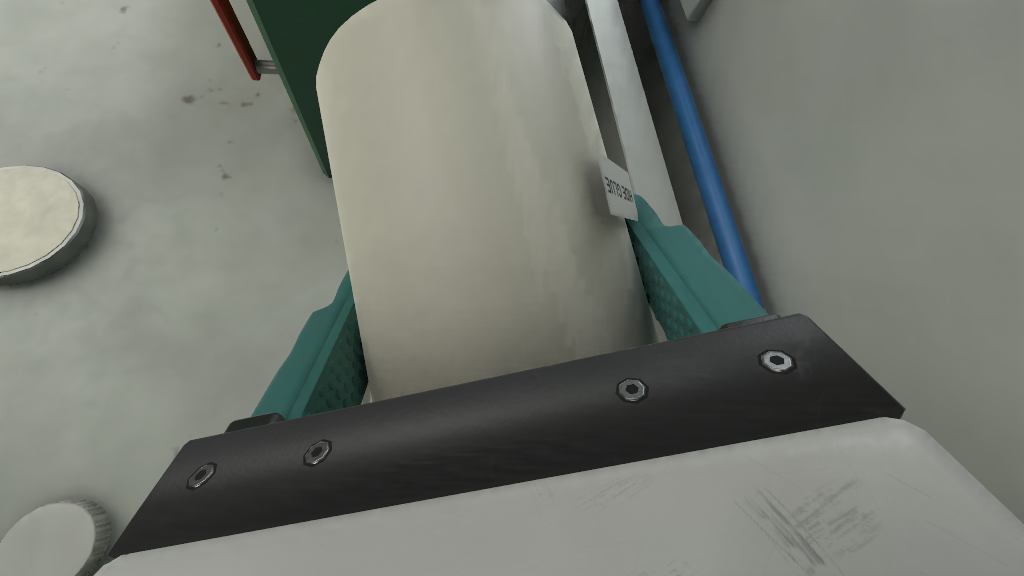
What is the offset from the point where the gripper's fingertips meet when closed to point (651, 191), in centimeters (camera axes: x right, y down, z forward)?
(15.4, -8.8, 27.0)

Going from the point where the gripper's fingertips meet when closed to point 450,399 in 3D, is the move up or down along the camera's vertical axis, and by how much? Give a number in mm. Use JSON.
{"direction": "down", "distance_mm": 33}

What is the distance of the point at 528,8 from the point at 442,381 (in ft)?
0.308

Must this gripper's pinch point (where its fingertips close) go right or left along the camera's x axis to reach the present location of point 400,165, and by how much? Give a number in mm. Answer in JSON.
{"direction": "left", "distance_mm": 20}

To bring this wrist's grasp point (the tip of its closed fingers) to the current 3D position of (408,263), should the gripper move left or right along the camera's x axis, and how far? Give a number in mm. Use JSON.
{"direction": "left", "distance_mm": 18}

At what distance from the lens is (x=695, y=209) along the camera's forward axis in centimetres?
45.3

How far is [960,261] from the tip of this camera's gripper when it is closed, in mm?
275

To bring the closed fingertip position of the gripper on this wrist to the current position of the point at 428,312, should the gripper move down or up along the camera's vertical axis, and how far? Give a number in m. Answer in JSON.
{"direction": "down", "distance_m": 0.020}

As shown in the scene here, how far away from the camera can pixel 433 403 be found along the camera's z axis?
66mm

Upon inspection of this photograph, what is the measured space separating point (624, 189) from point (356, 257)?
0.255ft

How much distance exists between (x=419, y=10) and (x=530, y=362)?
0.278 feet

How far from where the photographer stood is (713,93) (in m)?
0.415

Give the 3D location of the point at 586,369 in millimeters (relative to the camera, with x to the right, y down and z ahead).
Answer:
(12, 13, 64)

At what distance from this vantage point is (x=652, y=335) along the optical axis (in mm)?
109

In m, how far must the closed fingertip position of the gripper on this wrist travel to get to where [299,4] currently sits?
0.234

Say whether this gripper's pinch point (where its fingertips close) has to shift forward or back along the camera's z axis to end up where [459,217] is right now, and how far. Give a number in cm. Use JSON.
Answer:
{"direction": "back", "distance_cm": 6.3}

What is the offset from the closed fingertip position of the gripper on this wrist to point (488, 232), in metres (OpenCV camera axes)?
(0.001, 0.002, -0.063)

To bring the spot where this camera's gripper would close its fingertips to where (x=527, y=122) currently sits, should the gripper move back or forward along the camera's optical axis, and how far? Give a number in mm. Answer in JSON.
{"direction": "back", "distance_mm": 59}

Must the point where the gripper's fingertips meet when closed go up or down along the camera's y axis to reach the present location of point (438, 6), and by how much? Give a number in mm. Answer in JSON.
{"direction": "up", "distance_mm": 51}

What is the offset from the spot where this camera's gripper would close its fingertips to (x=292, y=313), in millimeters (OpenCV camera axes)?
(-199, 38, 218)
